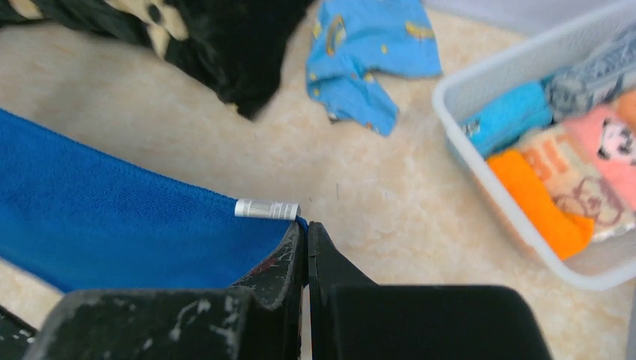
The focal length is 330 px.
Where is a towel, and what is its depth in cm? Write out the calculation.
Pixel: (517, 112)
Edge pixels: (496, 98), (518, 137)
Apparent size = sqrt((518 - 496)^2 + (137 - 98)^2) = 45 px
True size ≈ 5.6 cm
Depth = focal length * true size / apparent size = 330 * 5.6 / 45 = 41.1 cm
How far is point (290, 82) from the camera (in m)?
0.523
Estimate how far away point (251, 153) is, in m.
0.482
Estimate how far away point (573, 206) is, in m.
0.361
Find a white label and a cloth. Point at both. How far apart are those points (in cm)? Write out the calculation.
White label: at (250, 208), depth ≈ 14.1 cm
Cloth: at (374, 35), depth ≈ 52.1 cm
Offset across the image ≈ 27.5 cm
Depth offset = 52.1 - 14.1 = 38.0 cm
Straight-line distance = sqrt(offset across the image^2 + depth offset^2) = sqrt(27.5^2 + 38.0^2) = 46.9 cm
